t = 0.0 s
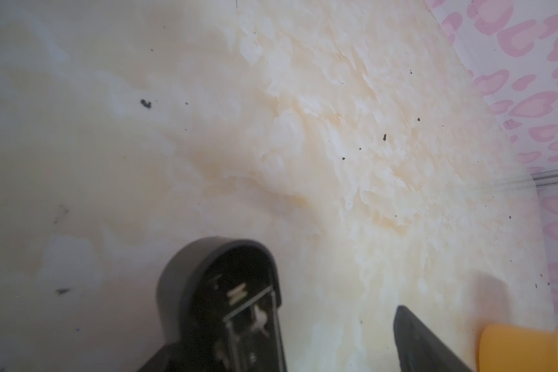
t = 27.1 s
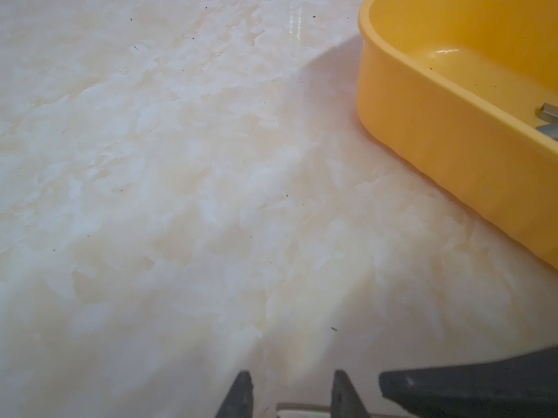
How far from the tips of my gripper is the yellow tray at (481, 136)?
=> roughly 137 mm
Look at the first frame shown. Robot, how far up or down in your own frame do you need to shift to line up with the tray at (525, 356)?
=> 144 mm down
